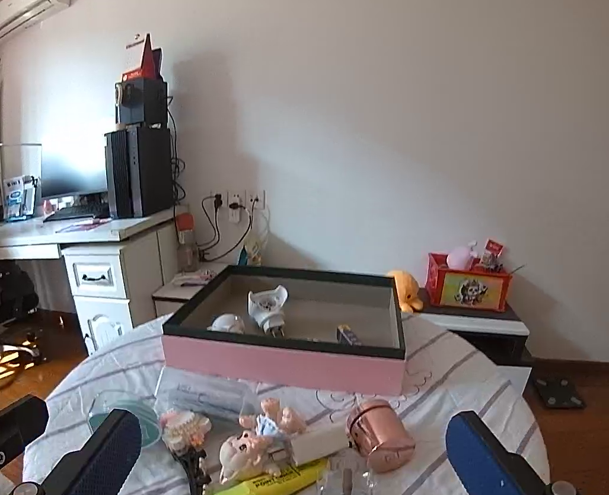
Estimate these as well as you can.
Query: Is point <472, 250> more than 10 feet from where the picture was taken? Return a boolean.
Result: false
Query: Range to point <586, 326>? Tell me briefly.
Result: Point <586, 326> lies at roughly 4.9 feet from the camera.
Query: By how much does the camera's distance to point <568, 276> exceed its distance to point <302, 481>? Tell me briefly.
Result: Relative to the camera, point <568, 276> is deeper than point <302, 481> by 4.0 feet.
Query: Point <232, 174>: more than 9 feet from the lens or not? Return a boolean.
Result: false
Query: I'm trying to figure out how much farther back point <366, 136> is than point <525, 415>. Any idea? Tell me briefly.
Result: Point <366, 136> is more remote from the camera than point <525, 415> by 3.9 feet.
Query: Measure point <472, 250> to point <525, 415>, straight line. Tell me briefly.
Result: In the real scene, point <472, 250> and point <525, 415> are separated by 3.9 feet, point to point.
